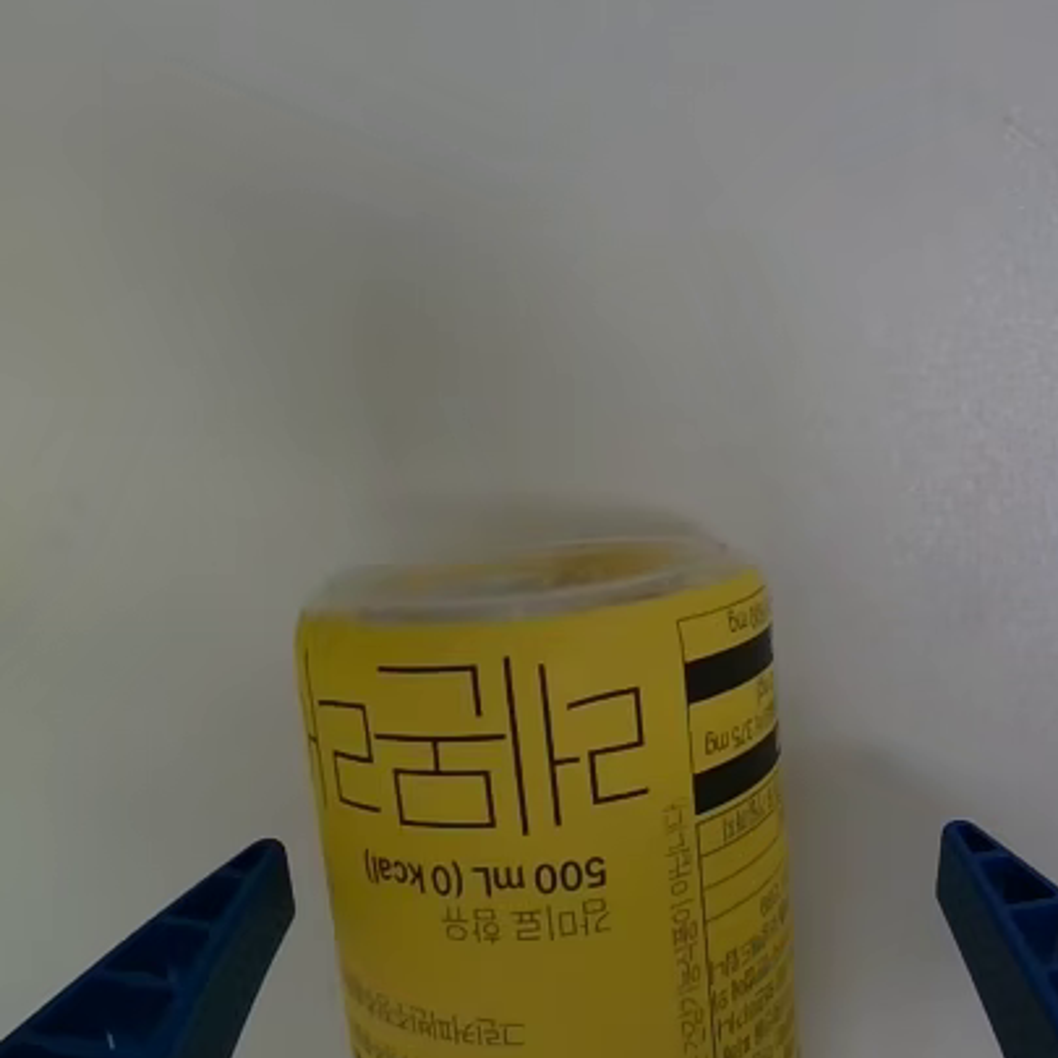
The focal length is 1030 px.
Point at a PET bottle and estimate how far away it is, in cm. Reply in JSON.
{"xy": [562, 957], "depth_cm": 11.5}
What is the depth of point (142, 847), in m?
0.20
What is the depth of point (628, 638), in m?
0.11
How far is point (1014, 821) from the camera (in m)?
0.17
